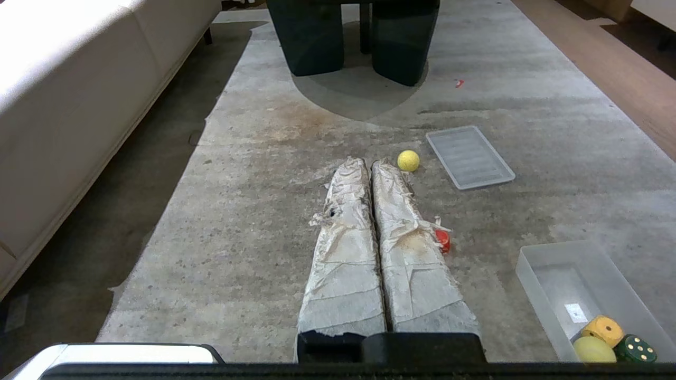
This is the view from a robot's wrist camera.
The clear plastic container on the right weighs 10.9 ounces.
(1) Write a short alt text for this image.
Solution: Gripper's view of a grey surface with a few small objects and a plastic container.
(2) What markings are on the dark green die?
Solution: White dots
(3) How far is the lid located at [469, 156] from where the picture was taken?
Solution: approx. 106.9cm
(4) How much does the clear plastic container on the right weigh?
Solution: 10.9 ounces
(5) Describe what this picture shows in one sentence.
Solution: A gripper with two worn, tape-wrapped fingers points out over a grey surface with a small yellow ball, a flat translucent lid-like piece and a clear plastic container holding dice and a yellowish round object.
